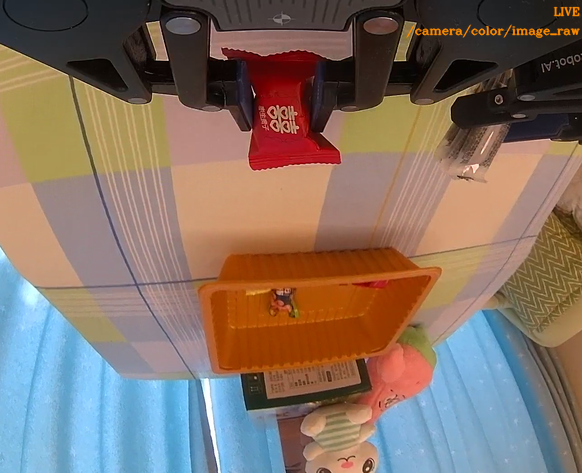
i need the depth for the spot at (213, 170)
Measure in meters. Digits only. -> 0.286
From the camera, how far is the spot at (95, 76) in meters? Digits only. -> 0.067
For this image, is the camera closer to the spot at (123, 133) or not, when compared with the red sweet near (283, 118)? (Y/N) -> N
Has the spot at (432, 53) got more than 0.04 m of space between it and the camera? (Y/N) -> Y
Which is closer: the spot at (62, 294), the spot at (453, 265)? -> spot at (62, 294)
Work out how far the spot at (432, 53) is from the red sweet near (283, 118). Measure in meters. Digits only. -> 0.071
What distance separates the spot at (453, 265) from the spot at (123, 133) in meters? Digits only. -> 0.481
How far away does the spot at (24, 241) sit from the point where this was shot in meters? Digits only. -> 0.301
